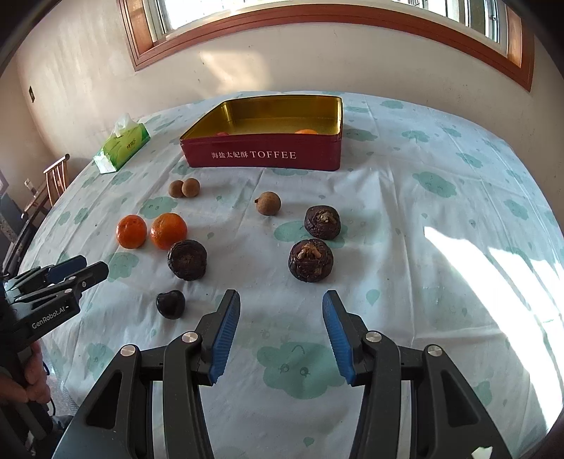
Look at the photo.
Is the small dark fruit at x=310, y=262 more than 20 millimeters in width? (Y/N)
=> Y.
If you measured from the camera, would the orange at x=169, y=228 or the tissue pack be closer?
=> The orange.
